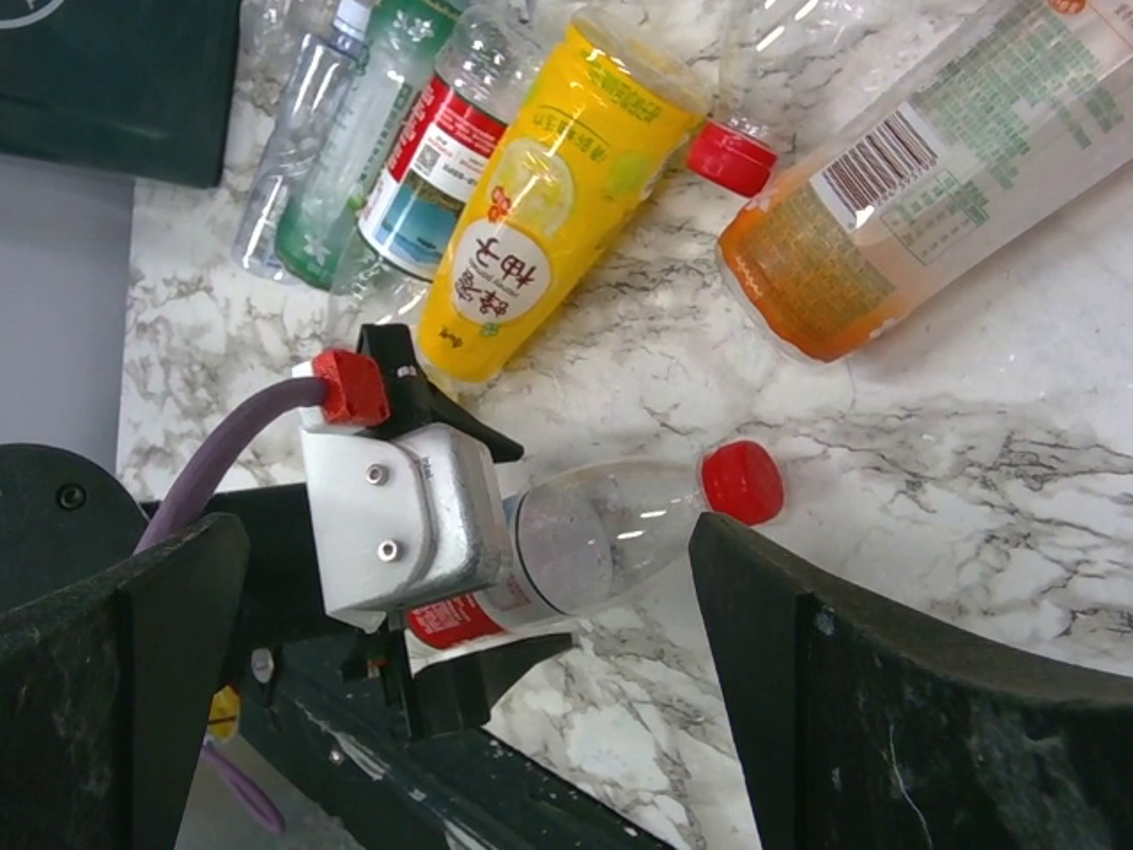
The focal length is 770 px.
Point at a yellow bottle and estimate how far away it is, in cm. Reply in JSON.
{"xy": [615, 107], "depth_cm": 29.6}
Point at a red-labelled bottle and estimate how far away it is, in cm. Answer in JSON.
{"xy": [599, 558], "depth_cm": 34.2}
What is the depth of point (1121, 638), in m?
0.239
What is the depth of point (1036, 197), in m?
0.217
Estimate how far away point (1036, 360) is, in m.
0.254
